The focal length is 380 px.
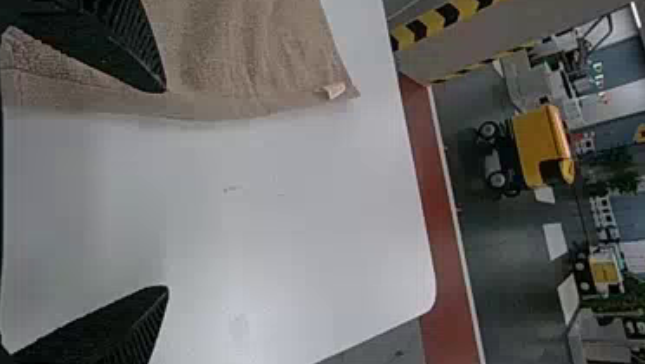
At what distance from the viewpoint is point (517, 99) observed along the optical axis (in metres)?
5.97

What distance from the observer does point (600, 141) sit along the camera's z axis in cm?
1176.6

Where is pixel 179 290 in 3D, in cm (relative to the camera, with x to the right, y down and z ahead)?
(-8.7, 6.6, 22.5)

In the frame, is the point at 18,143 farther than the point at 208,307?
No

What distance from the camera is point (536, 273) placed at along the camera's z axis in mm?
4718

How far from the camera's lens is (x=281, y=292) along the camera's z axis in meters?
0.29

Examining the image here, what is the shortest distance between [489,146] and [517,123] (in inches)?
22.53

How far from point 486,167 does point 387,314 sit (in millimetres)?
4019

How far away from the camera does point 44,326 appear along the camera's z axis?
0.17m

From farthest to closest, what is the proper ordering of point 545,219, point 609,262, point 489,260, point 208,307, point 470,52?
point 609,262 → point 545,219 → point 489,260 → point 470,52 → point 208,307

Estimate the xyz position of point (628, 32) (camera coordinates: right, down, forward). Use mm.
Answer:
(8617, -4224, 10689)

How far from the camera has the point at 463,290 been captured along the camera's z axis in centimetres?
274.6

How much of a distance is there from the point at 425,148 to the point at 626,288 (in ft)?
24.62

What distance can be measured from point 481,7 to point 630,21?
39.340 ft

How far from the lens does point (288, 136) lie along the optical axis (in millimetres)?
335

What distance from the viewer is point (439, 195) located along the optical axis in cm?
278.5

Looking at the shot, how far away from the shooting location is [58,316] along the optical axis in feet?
0.58

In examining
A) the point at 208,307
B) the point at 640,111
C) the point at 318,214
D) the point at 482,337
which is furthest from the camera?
the point at 640,111

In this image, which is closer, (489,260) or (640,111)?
(489,260)

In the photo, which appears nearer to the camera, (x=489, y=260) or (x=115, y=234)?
(x=115, y=234)

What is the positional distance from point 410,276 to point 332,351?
164 mm

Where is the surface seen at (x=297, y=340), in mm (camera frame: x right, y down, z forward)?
(-19, 122, 287)

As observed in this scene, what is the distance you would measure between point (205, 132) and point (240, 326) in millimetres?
136
